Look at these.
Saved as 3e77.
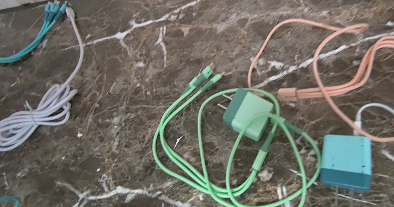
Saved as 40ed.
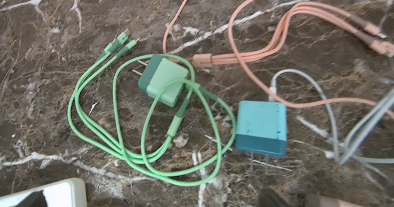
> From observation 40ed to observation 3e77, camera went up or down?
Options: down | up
up
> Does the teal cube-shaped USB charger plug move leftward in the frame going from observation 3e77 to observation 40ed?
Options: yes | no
yes
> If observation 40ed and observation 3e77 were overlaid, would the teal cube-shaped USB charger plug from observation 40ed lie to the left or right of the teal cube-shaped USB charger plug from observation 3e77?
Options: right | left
left
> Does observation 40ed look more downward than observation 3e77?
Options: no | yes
yes
